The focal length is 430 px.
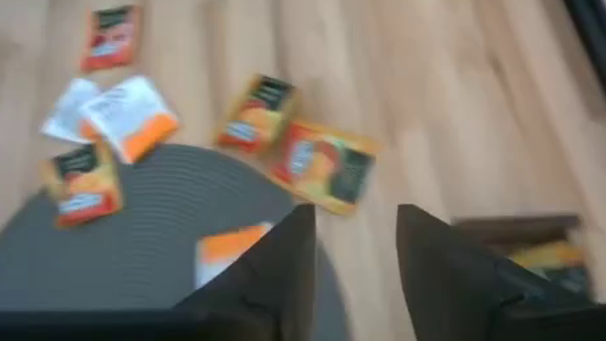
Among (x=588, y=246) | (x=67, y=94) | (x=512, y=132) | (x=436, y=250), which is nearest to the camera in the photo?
(x=436, y=250)

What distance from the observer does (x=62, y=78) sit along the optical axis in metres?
0.47

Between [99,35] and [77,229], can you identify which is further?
[99,35]

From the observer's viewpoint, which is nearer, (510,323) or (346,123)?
(510,323)

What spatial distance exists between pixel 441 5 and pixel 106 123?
1.077 ft

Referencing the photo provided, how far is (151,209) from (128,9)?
0.776ft

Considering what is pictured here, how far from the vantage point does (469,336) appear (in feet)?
0.23

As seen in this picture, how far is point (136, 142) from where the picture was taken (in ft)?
1.31

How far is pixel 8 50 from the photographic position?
0.51m

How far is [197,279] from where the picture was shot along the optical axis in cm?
34.8

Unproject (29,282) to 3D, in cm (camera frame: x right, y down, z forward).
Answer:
(-24.5, 10.0, 39.5)

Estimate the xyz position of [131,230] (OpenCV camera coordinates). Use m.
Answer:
(-0.150, 0.052, 0.382)

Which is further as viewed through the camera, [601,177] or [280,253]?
[601,177]

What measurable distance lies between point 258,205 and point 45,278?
207 mm

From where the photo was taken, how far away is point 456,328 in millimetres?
73

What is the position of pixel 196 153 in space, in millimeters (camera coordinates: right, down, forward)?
(-96, -15, 388)

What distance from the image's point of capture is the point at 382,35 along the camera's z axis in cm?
37.4

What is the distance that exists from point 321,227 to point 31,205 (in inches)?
11.41

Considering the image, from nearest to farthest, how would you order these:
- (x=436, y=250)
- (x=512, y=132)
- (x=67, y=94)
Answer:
(x=436, y=250) → (x=512, y=132) → (x=67, y=94)

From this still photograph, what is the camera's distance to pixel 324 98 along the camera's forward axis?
0.37m

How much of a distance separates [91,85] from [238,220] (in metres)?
0.23

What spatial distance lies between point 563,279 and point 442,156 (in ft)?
0.39

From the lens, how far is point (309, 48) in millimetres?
391
